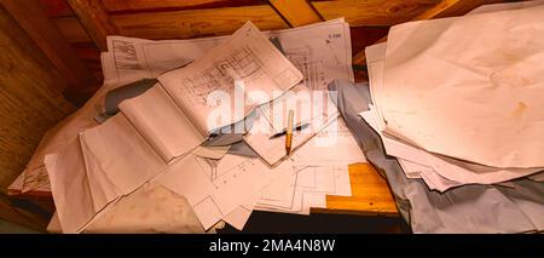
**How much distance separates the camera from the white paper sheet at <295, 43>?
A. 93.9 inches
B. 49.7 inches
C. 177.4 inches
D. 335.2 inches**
B.

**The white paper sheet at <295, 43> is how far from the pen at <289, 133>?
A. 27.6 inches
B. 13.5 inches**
B.

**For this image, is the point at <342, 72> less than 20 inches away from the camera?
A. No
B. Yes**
A.

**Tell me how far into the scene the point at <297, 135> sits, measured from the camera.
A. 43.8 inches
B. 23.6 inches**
A.

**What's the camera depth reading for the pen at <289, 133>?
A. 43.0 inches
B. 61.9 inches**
A.

